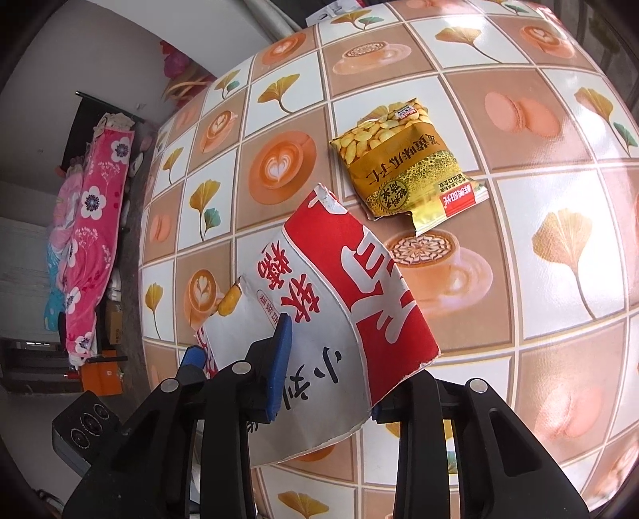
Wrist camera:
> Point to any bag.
(328, 303)
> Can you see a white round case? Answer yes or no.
no
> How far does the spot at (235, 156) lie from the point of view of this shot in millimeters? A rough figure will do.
255
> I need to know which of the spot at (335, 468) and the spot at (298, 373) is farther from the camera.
spot at (335, 468)
